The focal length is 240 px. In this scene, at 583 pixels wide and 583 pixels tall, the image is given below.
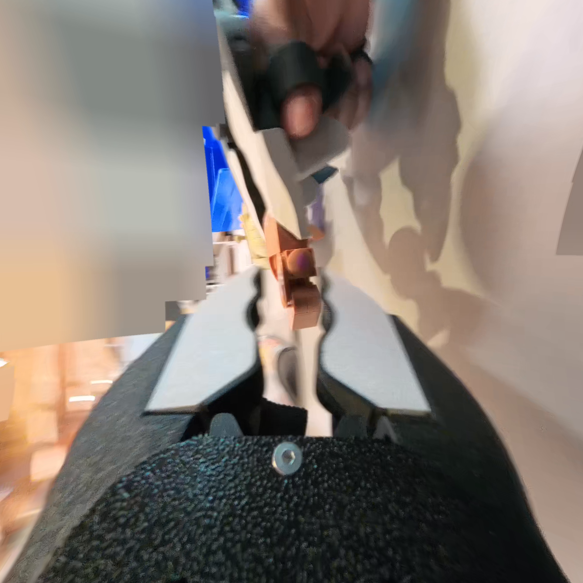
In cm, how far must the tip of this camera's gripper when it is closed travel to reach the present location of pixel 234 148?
10.1

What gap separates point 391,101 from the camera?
0.597 ft

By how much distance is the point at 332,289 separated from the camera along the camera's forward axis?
10.8cm

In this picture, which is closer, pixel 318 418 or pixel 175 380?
pixel 175 380

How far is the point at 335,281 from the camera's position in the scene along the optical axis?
0.11 meters

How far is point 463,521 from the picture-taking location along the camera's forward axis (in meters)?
0.04

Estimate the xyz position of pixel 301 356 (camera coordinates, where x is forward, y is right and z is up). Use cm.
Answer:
(35.7, 1.4, -9.5)

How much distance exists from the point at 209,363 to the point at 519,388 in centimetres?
14.8

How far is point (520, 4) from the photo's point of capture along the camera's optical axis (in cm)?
11.2

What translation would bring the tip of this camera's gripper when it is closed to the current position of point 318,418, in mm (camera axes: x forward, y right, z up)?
(173, 36, -176)

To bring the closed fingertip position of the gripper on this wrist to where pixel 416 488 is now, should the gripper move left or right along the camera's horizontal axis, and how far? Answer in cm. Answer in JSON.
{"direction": "right", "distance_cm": 2.4}

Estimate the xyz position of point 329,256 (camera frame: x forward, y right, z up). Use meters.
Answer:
(0.274, 0.043, 0.039)

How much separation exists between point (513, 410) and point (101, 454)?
171mm

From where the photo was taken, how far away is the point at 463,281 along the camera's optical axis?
143mm

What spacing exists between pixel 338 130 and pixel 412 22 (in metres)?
0.11

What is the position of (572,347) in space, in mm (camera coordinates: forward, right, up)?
(104, 119, -24)

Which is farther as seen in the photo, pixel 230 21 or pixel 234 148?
pixel 234 148

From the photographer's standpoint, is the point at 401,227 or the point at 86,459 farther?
the point at 401,227

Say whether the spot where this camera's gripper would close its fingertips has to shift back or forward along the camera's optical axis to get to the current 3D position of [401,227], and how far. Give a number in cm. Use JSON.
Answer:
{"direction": "forward", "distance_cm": 3.9}

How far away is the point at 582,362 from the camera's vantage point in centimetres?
10.1

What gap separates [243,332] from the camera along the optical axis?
8.4 centimetres

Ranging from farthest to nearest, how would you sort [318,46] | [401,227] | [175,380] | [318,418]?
[318,418] > [401,227] > [318,46] > [175,380]

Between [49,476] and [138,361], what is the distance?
5.98m

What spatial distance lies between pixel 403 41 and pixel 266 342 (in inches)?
14.89

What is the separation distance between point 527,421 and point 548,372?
28 mm

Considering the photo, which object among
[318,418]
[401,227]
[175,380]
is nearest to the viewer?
[175,380]

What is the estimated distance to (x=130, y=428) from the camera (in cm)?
5.7
